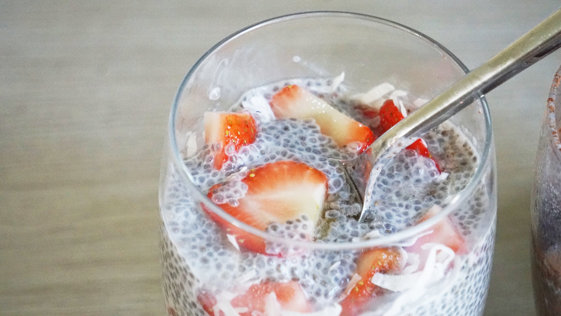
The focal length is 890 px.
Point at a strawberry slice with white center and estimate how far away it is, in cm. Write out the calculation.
Position in the image: (274, 199)
Edges: (219, 224), (326, 177)
Span in the image = sqrt((326 - 219)^2 + (224 - 177)^2) = 117 px
True span: about 2.6 cm
Depth = focal length * true span / span in the image = 890 * 2.6 / 117 = 19.8 cm
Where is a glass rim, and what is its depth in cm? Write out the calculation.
Position in the image: (321, 244)
Edges: (169, 125), (487, 159)
Span in the image = sqrt((487 - 169)^2 + (159 - 125)^2) = 320 px
True span: about 6.7 cm
Depth = focal length * true span / span in the image = 890 * 6.7 / 320 = 18.6 cm
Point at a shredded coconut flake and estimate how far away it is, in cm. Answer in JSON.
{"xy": [396, 281], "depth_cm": 18.2}
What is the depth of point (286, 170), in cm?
20.3
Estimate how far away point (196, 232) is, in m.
0.192
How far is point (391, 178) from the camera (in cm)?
21.2
